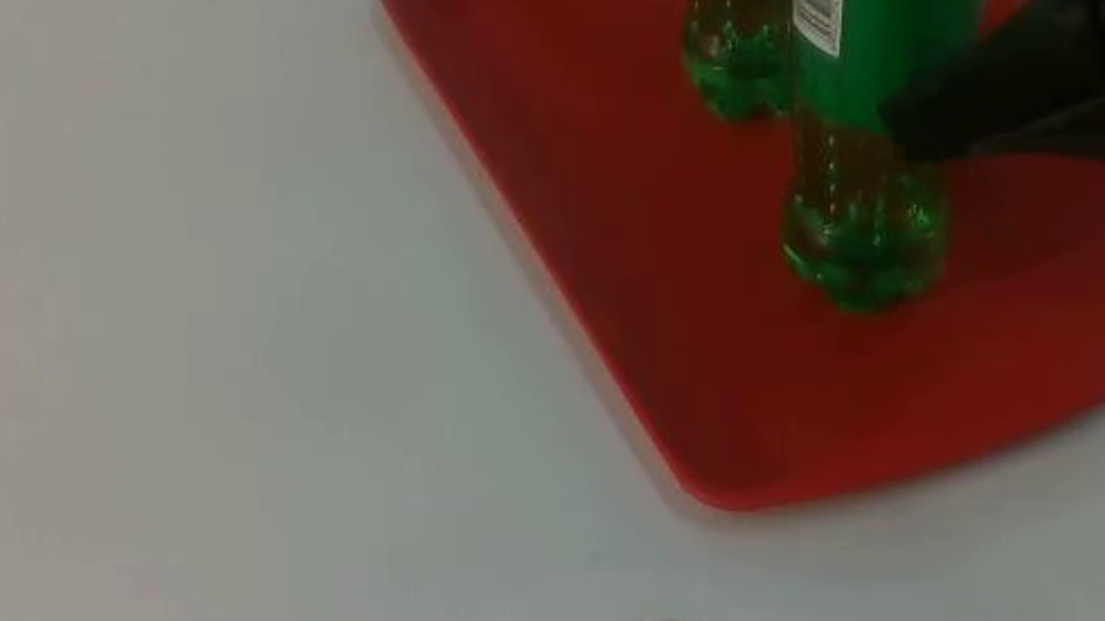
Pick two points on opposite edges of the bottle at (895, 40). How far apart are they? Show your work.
True size ≈ 5.5 cm
Edges: (796, 38), (973, 43)
Apparent size = √((973 - 796)² + (43 - 38)²) = 177 px
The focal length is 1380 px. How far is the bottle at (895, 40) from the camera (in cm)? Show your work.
Distance = focal length · true size / apparent size = 1380 · 5.5 / 177 = 42.9 cm
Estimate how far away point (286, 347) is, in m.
0.513
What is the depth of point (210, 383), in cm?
50.2
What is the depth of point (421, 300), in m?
0.526
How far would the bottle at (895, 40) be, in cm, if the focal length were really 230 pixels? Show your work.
Distance = focal length · true size / apparent size = 230 · 5.5 / 177 = 7.1 cm
